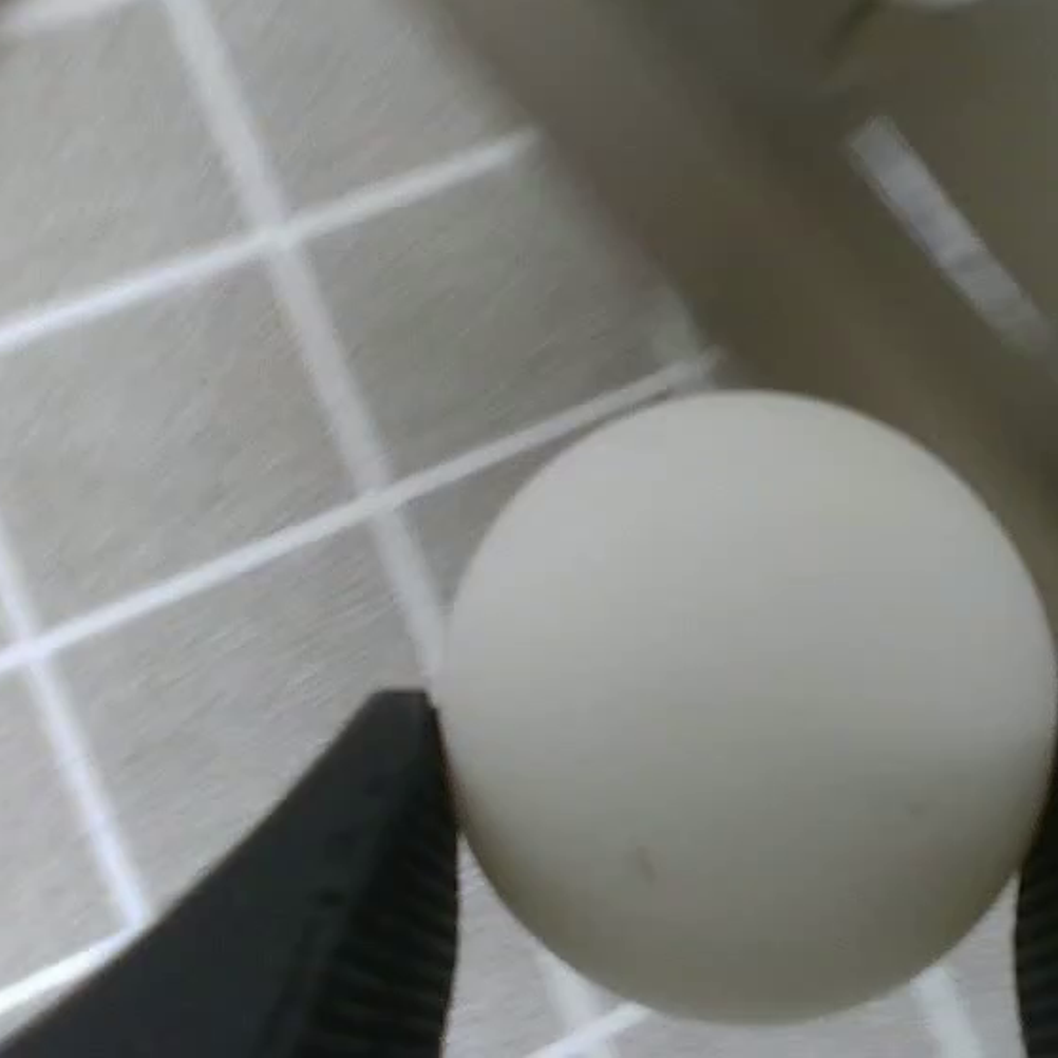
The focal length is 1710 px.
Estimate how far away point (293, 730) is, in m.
0.231
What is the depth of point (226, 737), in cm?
22.8
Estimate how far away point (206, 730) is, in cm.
22.8
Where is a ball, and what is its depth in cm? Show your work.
Location: (751, 675)
Endpoints: (453, 782), (1048, 633)
Apparent size = sqrt((1048 - 453)**2 + (782 - 633)**2) = 613 px
Real size ~ 3.7 cm
Distance from the camera = focal length * real size / apparent size = 1710 * 3.7 / 613 = 10.3 cm
